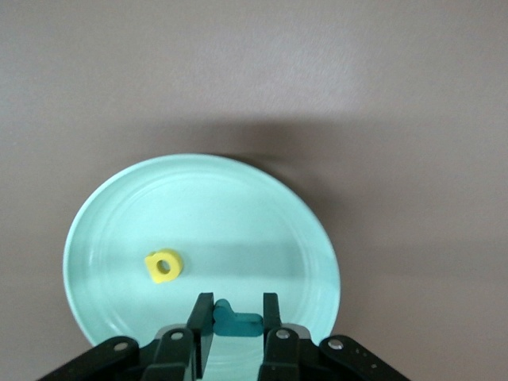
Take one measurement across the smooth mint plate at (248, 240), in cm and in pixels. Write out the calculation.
Real size ~ 18.4 cm
Opposite edges: (64, 252), (331, 246)
Apparent size = sqrt((331 - 64)**2 + (252 - 246)**2) = 267 px
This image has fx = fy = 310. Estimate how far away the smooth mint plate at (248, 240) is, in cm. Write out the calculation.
Distance from the camera = focal length * real size / apparent size = 310 * 18.4 / 267 = 21.4 cm
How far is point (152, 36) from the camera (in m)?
0.199
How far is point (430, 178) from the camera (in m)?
0.212
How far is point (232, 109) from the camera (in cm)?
20.7
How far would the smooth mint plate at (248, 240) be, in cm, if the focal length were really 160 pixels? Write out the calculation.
Distance from the camera = focal length * real size / apparent size = 160 * 18.4 / 267 = 11.0 cm
